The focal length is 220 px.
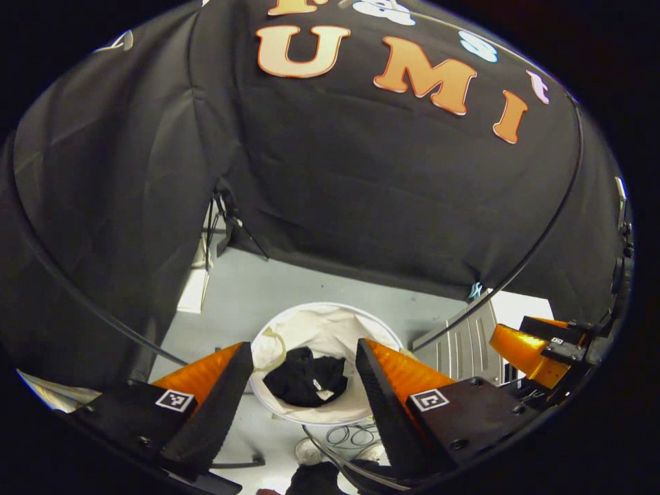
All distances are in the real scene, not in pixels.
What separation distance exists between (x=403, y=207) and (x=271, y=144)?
2.098 ft

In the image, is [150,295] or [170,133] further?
[150,295]

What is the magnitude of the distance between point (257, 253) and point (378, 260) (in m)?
0.69

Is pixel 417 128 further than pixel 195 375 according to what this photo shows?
Yes

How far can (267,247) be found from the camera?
1203 millimetres

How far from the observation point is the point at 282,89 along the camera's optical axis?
59.0cm

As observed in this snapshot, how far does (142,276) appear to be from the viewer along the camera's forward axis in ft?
1.97

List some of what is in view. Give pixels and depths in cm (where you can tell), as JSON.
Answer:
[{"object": "black clothes", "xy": [304, 380], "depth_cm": 66.0}, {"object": "laundry hamper", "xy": [329, 323]}, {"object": "grey floor", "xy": [277, 289], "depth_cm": 108.8}]

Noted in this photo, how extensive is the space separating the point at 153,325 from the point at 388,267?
1249mm

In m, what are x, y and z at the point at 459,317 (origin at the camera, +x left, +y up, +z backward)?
(-0.498, -0.294, -0.688)

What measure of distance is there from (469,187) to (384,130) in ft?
1.43

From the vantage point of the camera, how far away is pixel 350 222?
3.482 feet

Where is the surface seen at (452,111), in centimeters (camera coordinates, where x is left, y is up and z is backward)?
(-48.0, 57.2, -57.2)

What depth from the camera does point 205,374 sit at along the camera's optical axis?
8.5 cm

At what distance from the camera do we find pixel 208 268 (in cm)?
104.8

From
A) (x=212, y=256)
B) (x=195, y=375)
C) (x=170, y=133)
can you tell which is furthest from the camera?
(x=212, y=256)

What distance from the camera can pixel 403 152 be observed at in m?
0.76

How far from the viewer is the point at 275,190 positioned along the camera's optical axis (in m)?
0.95
